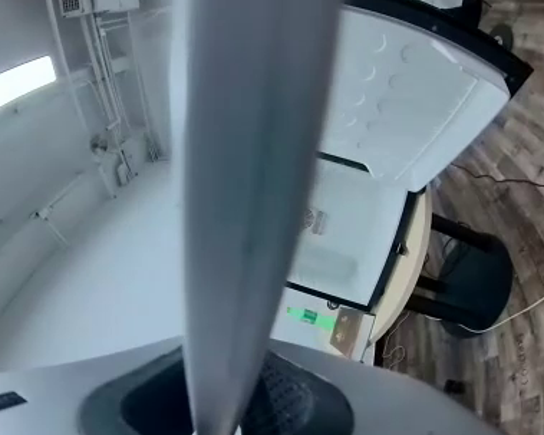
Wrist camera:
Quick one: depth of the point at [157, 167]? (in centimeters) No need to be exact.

About 253 cm

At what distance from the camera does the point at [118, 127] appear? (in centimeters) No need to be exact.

About 194 cm

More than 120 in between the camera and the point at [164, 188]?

No

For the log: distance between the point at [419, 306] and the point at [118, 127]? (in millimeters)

About 2934 mm

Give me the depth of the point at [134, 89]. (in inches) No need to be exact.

About 80 in

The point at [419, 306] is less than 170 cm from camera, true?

Yes

